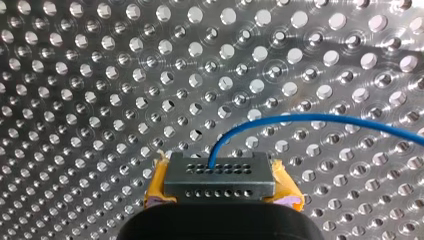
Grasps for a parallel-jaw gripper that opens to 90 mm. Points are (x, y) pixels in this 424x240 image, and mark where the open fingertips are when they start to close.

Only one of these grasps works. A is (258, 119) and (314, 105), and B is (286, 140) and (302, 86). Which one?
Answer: B

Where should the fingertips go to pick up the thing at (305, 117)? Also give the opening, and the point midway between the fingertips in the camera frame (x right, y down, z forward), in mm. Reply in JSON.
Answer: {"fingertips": [[304, 132], [315, 92]], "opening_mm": 26, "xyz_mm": [58, -9, 180]}

